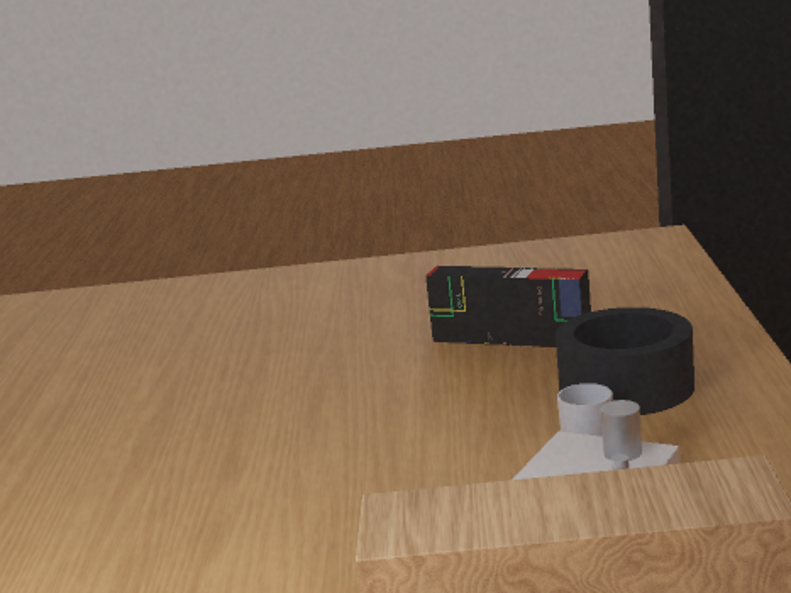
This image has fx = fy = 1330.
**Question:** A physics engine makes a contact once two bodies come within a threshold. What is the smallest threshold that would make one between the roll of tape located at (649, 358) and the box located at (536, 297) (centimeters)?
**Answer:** 4.1

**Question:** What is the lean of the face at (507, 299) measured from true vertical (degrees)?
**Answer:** 0

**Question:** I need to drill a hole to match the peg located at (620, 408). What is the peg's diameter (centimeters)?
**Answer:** 2.6

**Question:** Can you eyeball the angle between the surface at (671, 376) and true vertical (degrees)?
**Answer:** 0

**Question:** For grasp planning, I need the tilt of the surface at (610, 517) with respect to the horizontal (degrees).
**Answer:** 0

